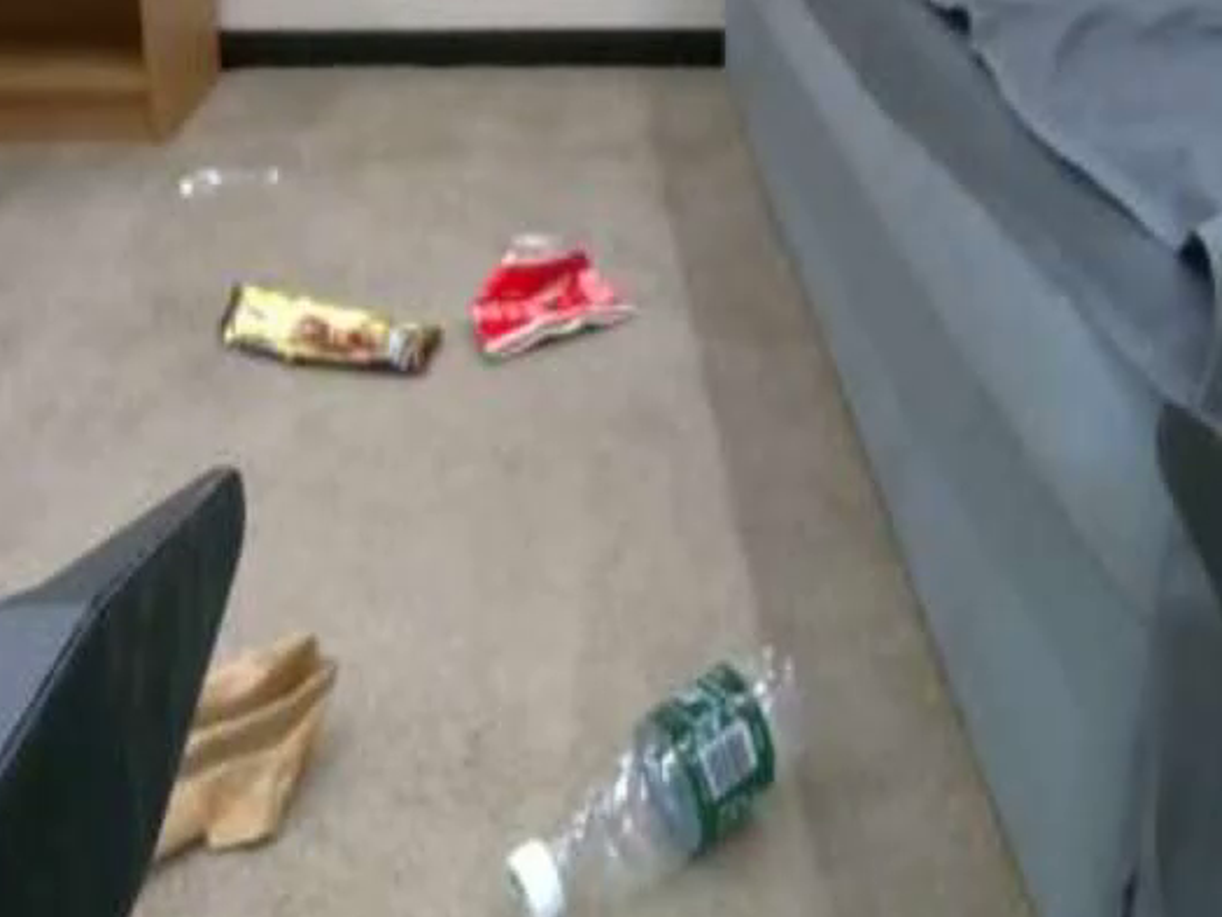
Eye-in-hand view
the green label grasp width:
5.2 centimeters
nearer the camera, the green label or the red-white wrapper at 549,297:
the green label
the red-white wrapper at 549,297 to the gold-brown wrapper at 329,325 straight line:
21.1 centimeters
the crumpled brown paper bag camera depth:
63.5 centimeters
